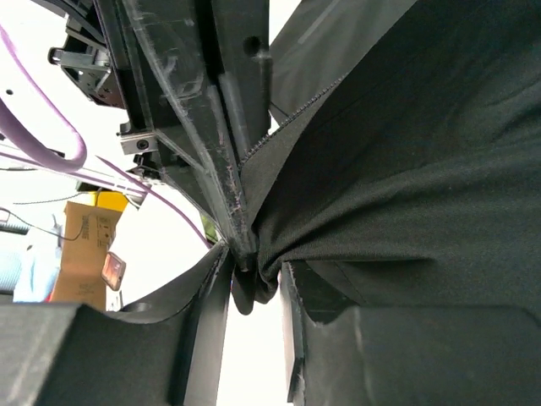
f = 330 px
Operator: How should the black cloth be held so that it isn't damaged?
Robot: Grip it gently, without tugging
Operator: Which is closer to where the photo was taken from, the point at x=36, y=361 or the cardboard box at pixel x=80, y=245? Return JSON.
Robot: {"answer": "point at x=36, y=361"}
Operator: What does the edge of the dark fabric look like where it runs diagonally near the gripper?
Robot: It has a line of small, closely spaced stitches along it.
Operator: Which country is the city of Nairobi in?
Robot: Kenya
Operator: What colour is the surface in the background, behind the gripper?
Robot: Bright white
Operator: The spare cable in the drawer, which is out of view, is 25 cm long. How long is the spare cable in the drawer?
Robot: 25 cm
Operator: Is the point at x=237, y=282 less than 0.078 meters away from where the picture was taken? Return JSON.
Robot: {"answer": false}
